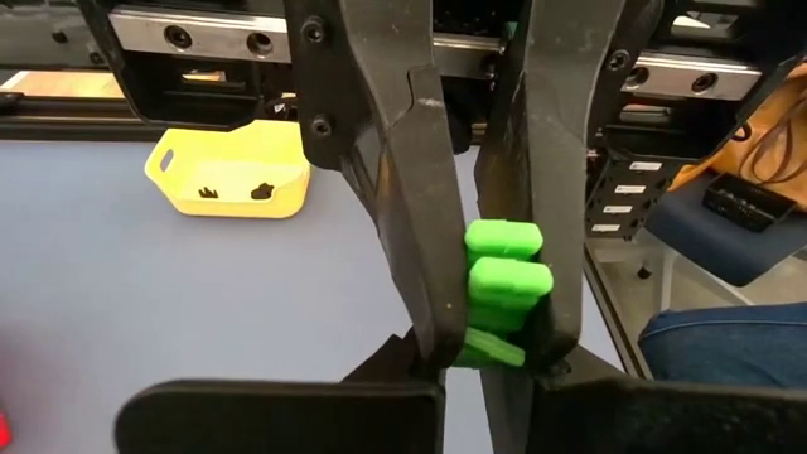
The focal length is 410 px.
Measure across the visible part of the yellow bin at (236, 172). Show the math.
Physical span ≈ 15.6 cm
Opposite edges: (145, 169), (309, 169)
Apparent span = 309 − 145 = 164 px
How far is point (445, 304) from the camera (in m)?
0.060
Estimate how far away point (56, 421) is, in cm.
29.1
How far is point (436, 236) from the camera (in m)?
0.063
